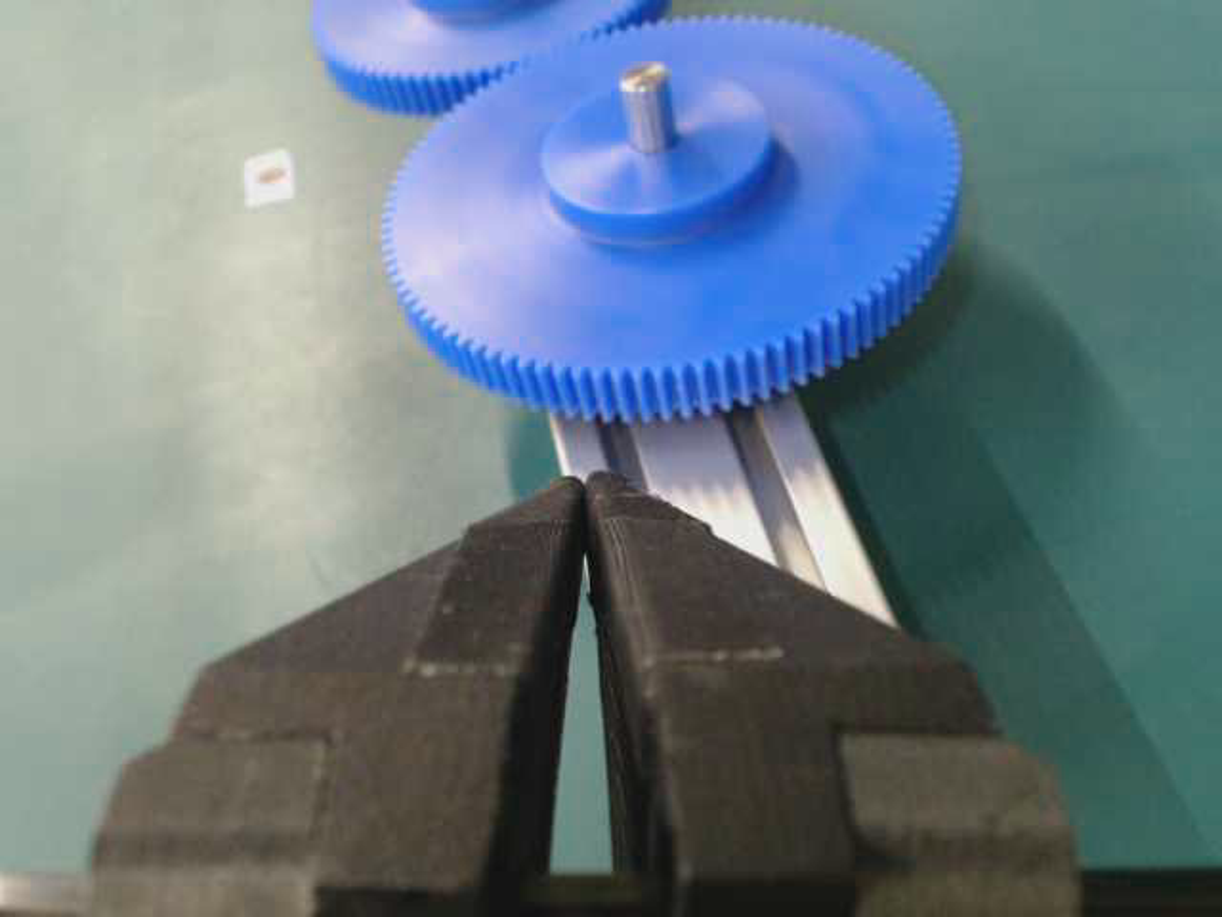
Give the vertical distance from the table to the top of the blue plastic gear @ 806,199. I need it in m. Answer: 0.062m.
